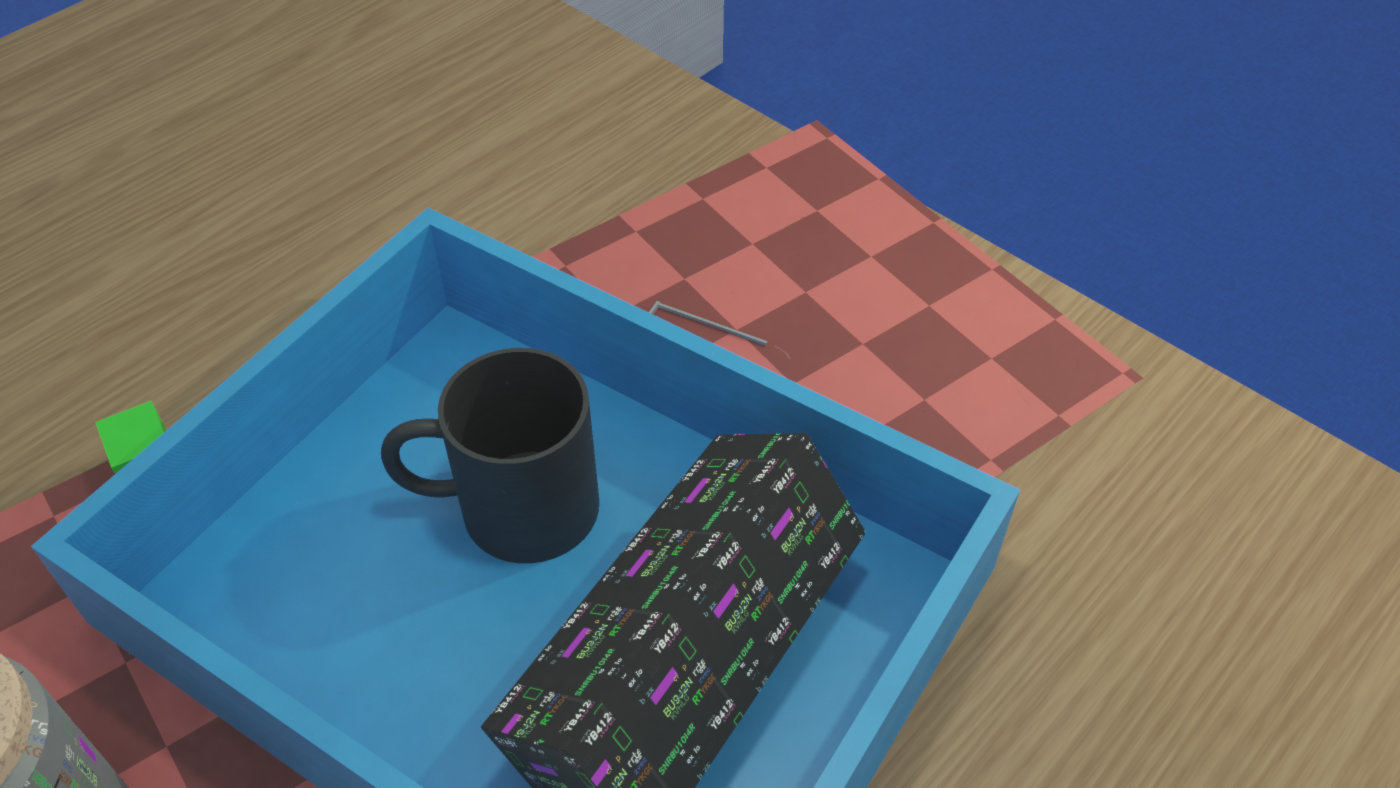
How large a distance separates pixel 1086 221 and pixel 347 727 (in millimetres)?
1795

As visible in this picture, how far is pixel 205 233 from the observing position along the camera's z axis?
88.6cm

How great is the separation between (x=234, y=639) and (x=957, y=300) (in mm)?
493

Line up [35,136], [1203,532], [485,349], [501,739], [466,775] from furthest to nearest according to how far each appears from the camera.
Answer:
[35,136]
[485,349]
[1203,532]
[466,775]
[501,739]

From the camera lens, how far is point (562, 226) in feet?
2.923

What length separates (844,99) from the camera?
2.378 m

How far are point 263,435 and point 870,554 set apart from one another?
1.165 ft

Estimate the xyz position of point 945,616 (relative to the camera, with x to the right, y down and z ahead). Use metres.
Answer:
(0.117, 0.106, 0.604)

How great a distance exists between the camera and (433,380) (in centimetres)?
79.5

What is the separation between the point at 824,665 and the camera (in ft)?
2.189

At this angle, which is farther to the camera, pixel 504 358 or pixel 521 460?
pixel 504 358

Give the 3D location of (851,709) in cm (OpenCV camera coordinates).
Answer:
(7.8, 16.3, 65.1)

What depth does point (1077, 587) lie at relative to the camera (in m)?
0.702

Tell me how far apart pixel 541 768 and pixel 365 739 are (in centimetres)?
12.0

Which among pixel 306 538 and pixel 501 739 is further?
pixel 306 538

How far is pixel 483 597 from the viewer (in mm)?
694

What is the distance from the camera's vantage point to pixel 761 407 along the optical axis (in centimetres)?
71.3
